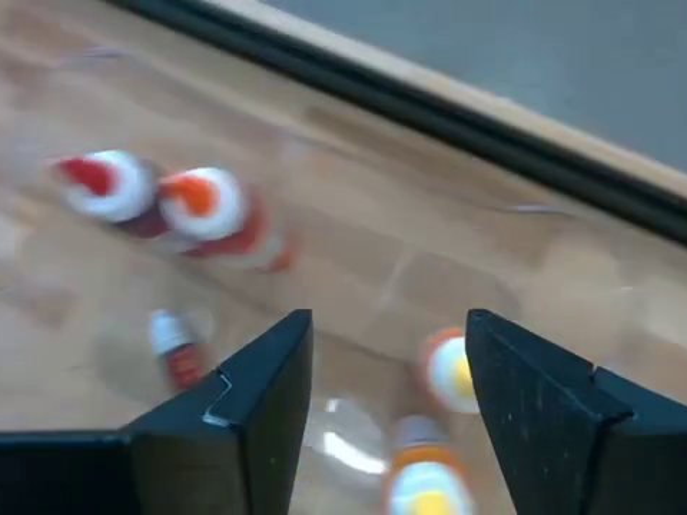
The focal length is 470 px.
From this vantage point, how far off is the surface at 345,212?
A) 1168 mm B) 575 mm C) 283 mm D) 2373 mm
C)

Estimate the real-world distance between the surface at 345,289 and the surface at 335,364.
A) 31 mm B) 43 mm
B)

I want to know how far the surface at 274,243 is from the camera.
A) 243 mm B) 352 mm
A)

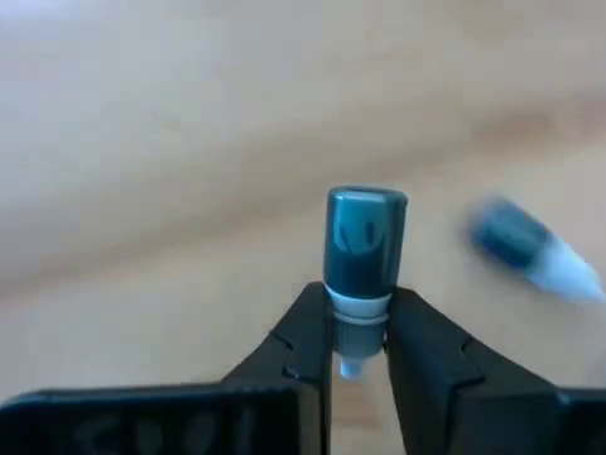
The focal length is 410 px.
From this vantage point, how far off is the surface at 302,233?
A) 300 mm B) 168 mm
B)

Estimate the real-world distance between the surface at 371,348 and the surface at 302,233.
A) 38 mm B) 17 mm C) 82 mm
C)

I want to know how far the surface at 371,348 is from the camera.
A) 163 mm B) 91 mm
B)

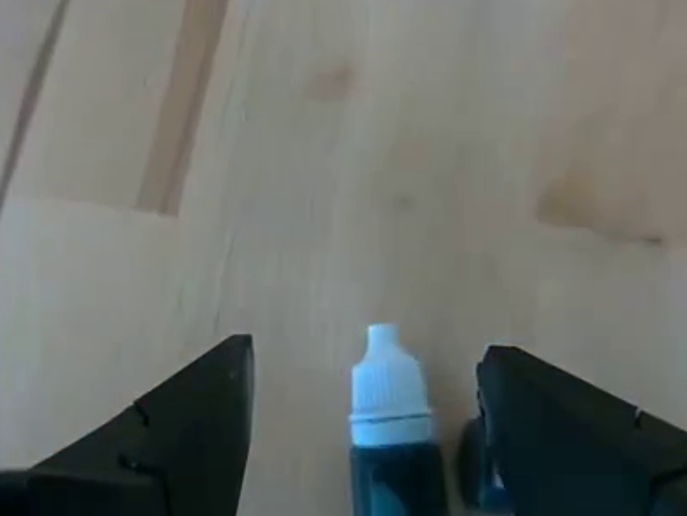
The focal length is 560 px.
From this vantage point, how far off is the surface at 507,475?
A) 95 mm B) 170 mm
A)

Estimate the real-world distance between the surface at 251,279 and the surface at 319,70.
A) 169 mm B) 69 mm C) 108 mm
B)

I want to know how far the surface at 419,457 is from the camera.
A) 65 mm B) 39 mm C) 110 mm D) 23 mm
C)

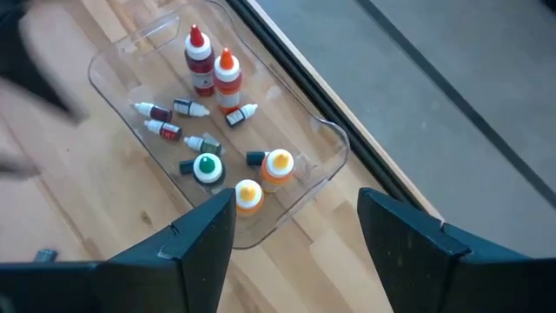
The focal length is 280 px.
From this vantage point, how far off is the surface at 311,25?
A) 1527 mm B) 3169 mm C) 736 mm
A)

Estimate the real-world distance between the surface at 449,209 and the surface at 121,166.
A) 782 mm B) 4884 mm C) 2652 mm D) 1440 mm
D)

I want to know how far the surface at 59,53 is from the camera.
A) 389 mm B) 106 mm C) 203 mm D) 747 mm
A)

